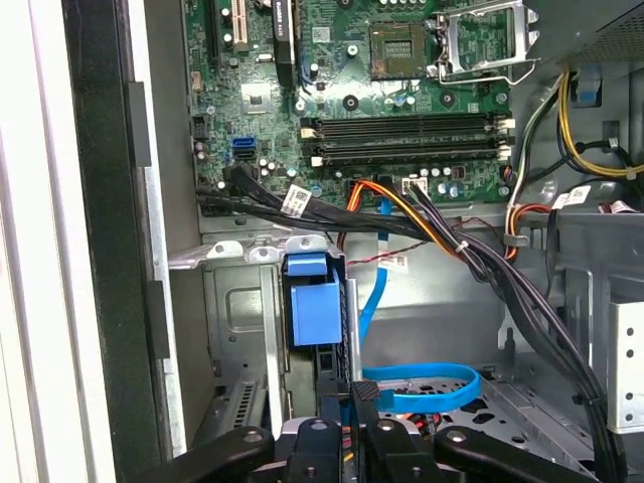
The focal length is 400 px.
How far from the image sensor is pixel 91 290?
0.154 metres

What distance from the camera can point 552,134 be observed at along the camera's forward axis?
32.3 centimetres

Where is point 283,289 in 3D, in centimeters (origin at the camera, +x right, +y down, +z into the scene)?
(-1.6, 1.9, 17.4)

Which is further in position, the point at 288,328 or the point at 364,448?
the point at 288,328

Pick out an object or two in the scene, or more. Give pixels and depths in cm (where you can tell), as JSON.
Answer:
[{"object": "disk", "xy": [313, 307], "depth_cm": 17.2}, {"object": "blue flat cable", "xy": [433, 404]}, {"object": "metal drive cage", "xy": [233, 303], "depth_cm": 32.4}]

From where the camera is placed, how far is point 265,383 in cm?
31.5

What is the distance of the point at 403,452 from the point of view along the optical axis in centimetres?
10.1

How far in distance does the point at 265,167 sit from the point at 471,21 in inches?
7.62

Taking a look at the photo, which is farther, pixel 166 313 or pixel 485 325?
pixel 485 325

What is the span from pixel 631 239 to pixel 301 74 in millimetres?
232

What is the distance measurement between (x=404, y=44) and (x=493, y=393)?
0.274 metres

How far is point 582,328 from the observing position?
247 millimetres

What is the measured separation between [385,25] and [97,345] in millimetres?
287

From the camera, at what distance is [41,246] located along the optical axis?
153 mm

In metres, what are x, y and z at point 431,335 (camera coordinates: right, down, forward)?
(0.095, 0.077, 0.341)

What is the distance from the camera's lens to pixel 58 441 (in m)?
0.160

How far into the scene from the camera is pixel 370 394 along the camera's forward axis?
0.484 feet

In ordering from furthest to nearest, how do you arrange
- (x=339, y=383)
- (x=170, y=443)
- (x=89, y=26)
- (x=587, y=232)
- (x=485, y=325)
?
(x=485, y=325), (x=587, y=232), (x=339, y=383), (x=170, y=443), (x=89, y=26)
